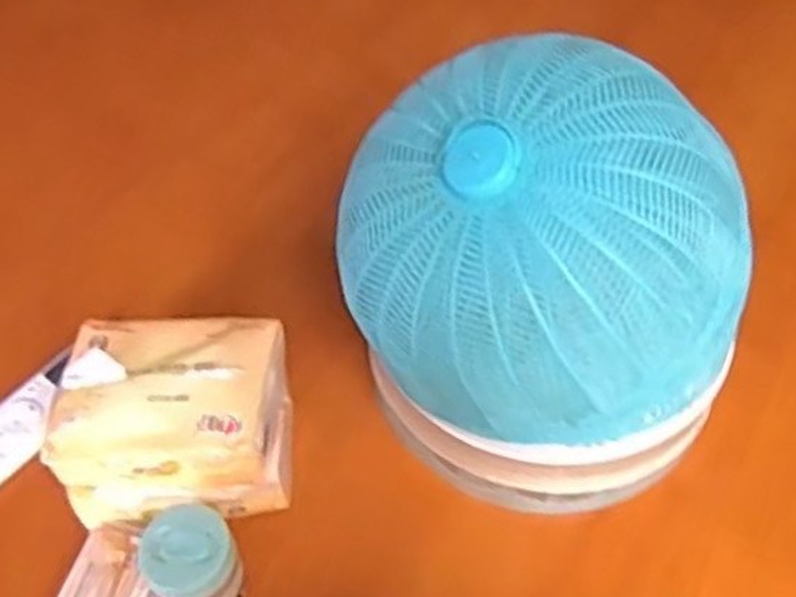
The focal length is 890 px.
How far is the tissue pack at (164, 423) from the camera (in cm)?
56.0
